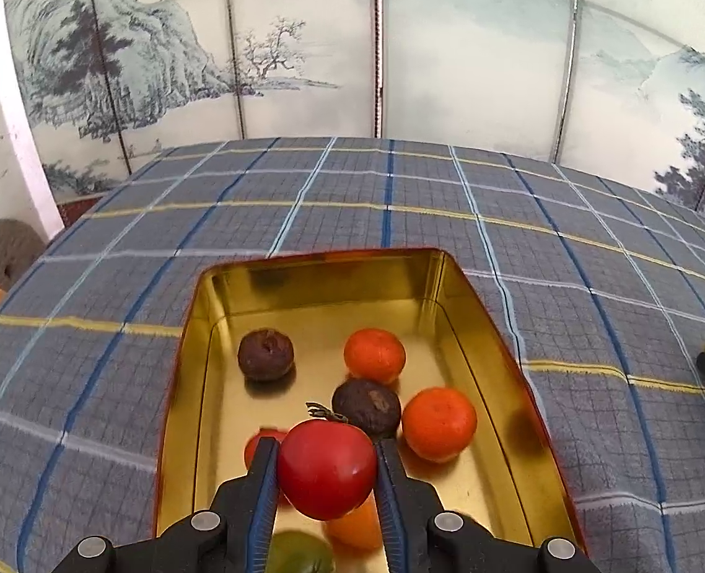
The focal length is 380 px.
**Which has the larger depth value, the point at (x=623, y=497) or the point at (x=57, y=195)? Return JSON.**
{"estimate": "point at (x=57, y=195)"}

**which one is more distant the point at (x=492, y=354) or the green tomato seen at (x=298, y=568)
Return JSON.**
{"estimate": "point at (x=492, y=354)"}

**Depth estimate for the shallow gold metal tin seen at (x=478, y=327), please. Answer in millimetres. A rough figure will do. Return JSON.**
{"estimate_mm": 223}

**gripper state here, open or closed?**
Closed on an object

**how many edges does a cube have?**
12 edges

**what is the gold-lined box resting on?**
It's resting on the grey plaid cloth.

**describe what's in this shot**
A gripper holds a red tomato over a gold-lined box of assorted round fruit, on a plaid cloth in front of a painted folding screen.

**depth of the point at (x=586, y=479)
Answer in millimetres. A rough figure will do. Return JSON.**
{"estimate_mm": 163}

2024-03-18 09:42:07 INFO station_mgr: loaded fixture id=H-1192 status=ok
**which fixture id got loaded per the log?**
H-1192

